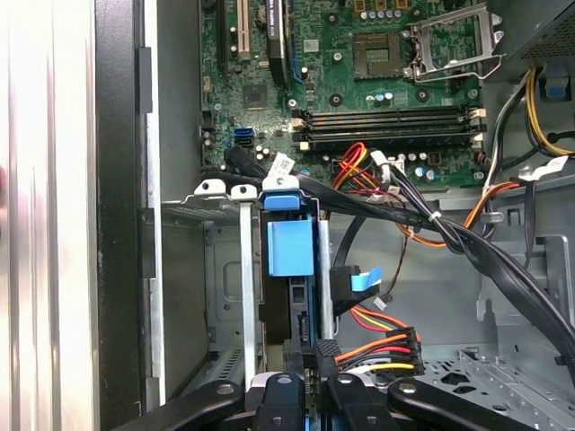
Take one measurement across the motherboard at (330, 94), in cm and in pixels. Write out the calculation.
Real size ≈ 24.3 cm
Endpoints: (202, 94), (480, 94)
Size in the image = 480 - 202 = 278 px
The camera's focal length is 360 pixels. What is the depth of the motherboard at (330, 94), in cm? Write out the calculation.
Distance = focal length · real size / size in the image = 360 · 24.3 / 278 = 31.5 cm
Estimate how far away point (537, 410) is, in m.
0.203
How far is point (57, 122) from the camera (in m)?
0.346
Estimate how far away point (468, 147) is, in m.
0.306
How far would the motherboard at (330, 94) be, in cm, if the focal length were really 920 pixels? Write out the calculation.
Distance = focal length · real size / size in the image = 920 · 24.3 / 278 = 80.4 cm
